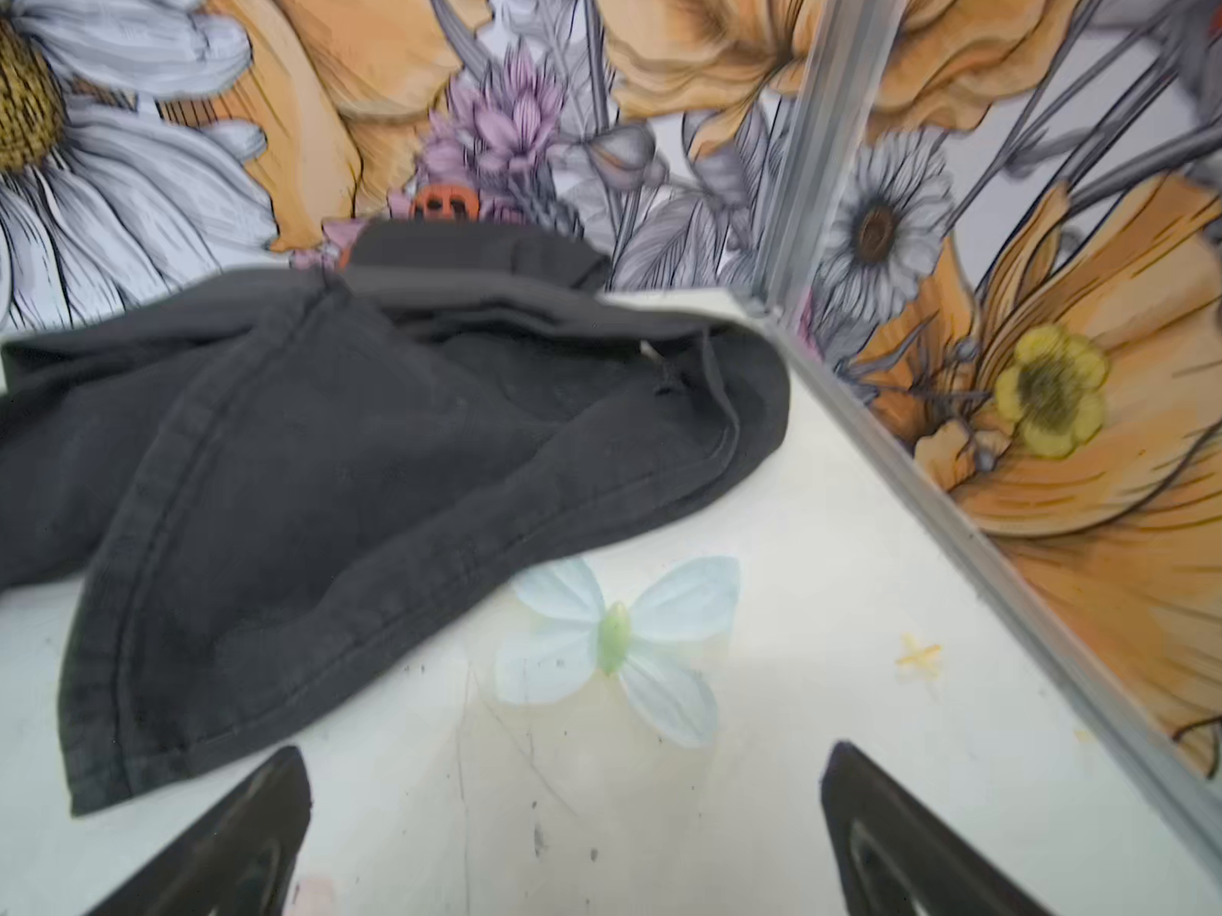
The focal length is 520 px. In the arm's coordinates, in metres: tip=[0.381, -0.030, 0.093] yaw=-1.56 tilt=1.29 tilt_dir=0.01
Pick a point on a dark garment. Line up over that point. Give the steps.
Dark garment: at (319, 438)
Where the gripper would land: (557, 894)
Offset right in the picture ≈ -0.098 m
Offset up in the picture ≈ 0.132 m
Picture right, in the arm's axes = (cos(yaw), sin(yaw)) = (cos(-1.56), sin(-1.56)) = (0.011, -1.000)
Picture up, in the arm's axes = (-sin(yaw), cos(yaw)) = (1.000, 0.011)
Move = offset right * picture right + offset up * picture up = -0.098 * (0.011, -1.000) + 0.132 * (1.000, 0.011) = (0.131, 0.099) m
Target = tip + move = (0.381, -0.030) + (0.131, 0.099) = (0.512, 0.069) m
Length of the move = sqrt(0.131^2 + 0.099^2) = 0.164 m
Lined up before moving (within 0.02 m)? 0.164 >= 0.02, so no
